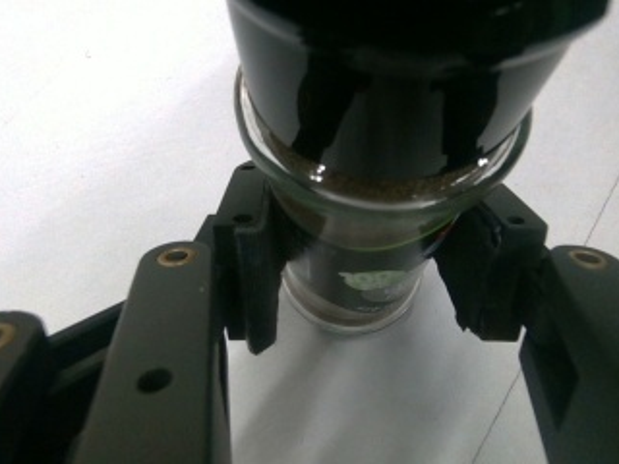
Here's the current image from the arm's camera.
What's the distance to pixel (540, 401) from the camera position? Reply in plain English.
Pixel (540, 401) sits about 5.4 cm away.

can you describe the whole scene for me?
a black robot gripper has its two jaws on either side of a glass jar with a tall black lid. the jar has a dark label with a bit of green on it and something brown inside. it's all over a plain white surface with a thin dark line running along the right side.

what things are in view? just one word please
jar

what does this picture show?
a black gripper closed around a glass jar with a black lid, above a white surface.

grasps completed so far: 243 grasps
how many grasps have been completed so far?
243 grasps

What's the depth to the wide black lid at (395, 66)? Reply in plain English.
3.0 cm.

